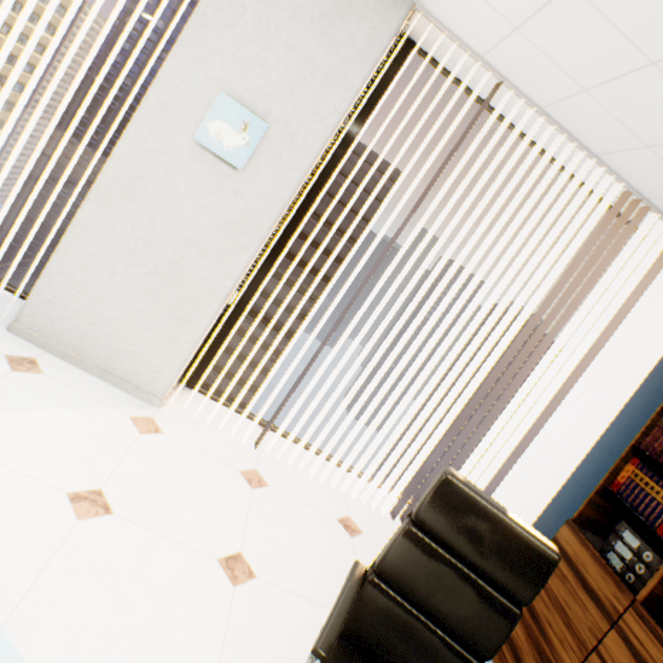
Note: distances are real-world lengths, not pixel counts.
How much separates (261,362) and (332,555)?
200ft

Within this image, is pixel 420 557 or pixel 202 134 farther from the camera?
pixel 202 134

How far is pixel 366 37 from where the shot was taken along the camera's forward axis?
2.60 m

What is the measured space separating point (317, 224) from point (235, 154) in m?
56.9

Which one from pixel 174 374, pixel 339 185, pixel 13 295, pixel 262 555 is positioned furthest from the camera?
pixel 339 185

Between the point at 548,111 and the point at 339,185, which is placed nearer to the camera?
the point at 548,111

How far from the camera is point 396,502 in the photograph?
3912 millimetres

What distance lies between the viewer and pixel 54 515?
81.5 inches

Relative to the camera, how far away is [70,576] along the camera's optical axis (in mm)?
1884

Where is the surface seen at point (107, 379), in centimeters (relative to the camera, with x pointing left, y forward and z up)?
(142, 309, -29)

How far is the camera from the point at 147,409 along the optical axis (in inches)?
121

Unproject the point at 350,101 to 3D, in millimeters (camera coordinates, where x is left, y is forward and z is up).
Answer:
(-123, 2692, 1408)

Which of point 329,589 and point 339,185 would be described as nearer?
point 329,589

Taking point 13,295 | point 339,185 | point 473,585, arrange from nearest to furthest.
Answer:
point 473,585 < point 13,295 < point 339,185

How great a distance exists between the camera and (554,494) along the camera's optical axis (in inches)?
140

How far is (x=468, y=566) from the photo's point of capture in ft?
5.17

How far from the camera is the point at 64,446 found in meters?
2.43

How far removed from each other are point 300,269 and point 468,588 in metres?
59.0

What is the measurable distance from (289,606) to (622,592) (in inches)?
66.6

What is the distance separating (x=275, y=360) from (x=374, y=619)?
61.9 metres

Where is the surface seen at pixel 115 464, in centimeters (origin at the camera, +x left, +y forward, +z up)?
(110, 252, -68)

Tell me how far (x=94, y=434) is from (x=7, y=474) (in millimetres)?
514

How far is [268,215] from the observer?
2.86 metres
